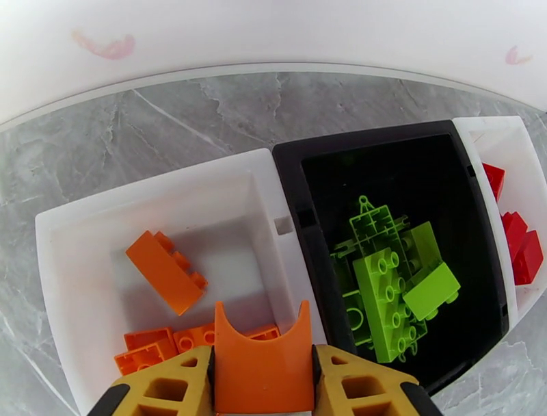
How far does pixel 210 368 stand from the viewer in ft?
0.25

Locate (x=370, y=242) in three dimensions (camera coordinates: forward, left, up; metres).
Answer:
(0.171, -0.066, -0.016)

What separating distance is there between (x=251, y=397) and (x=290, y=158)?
9.3 centimetres

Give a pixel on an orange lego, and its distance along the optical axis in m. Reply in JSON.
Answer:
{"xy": [260, 384], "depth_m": 0.075}

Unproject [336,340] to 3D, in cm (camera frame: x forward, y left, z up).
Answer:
(10.5, -2.8, -5.0)

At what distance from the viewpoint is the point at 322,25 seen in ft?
0.66

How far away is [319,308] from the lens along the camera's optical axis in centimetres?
10.8

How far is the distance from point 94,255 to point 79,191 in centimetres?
7.2

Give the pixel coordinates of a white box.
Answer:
[502,131]

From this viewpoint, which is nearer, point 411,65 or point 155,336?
point 155,336

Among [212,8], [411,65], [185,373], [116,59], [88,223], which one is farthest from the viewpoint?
[411,65]

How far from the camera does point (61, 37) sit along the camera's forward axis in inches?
5.83

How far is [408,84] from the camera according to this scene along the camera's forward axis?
0.24 metres

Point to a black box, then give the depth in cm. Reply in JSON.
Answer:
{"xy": [362, 141], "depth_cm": 12.6}

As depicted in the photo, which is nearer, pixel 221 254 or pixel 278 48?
pixel 221 254

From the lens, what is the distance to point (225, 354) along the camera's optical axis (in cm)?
8.0

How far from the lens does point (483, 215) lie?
0.420 feet

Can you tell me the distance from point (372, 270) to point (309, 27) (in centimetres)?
20.4

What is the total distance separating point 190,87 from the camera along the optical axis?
212 millimetres

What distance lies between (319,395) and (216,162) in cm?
9.6
